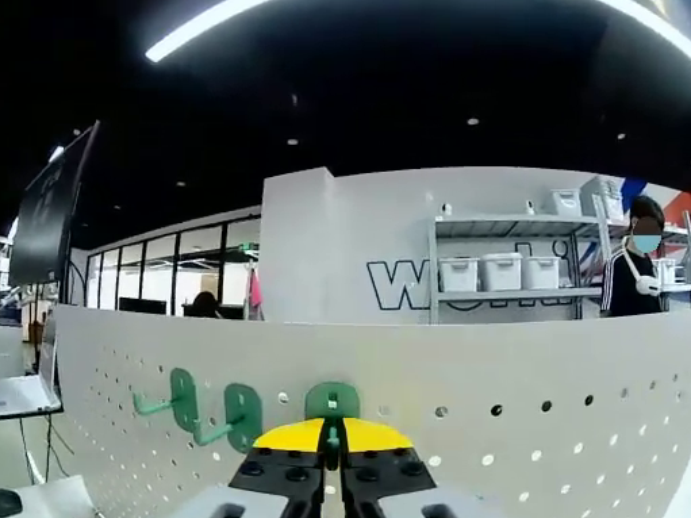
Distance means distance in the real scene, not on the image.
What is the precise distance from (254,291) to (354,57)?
2.201 m

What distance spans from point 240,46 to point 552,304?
3.297 m

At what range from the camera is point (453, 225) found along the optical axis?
2111 millimetres

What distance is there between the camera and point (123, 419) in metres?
0.168

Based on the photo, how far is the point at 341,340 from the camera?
127 mm

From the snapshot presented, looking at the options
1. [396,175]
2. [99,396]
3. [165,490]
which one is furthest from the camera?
[396,175]

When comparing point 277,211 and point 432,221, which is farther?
point 277,211

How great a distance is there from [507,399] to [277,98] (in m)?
2.532

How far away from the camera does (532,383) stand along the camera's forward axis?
99mm

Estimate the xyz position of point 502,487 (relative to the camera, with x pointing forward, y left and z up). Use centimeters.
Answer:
(9.0, -8.0, -10.8)

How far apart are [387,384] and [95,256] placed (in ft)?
24.093

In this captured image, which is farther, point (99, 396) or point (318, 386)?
point (99, 396)

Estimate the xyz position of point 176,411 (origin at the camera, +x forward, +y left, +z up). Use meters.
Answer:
(0.149, 0.115, -0.102)

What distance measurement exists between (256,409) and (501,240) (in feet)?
8.845

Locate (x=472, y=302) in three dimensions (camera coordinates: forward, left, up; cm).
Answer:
(228.9, -110.5, -35.4)

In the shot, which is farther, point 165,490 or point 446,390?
point 165,490

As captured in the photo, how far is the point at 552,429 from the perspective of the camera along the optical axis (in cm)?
9.0

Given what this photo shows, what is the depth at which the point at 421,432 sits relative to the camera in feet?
0.357

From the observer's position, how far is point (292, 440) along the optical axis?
0.259 feet

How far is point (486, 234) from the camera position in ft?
7.586

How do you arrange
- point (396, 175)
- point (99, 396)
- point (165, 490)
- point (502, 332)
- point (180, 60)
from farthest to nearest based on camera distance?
1. point (396, 175)
2. point (180, 60)
3. point (99, 396)
4. point (165, 490)
5. point (502, 332)

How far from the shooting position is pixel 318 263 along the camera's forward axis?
105.05 inches

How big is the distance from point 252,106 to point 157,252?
3388mm
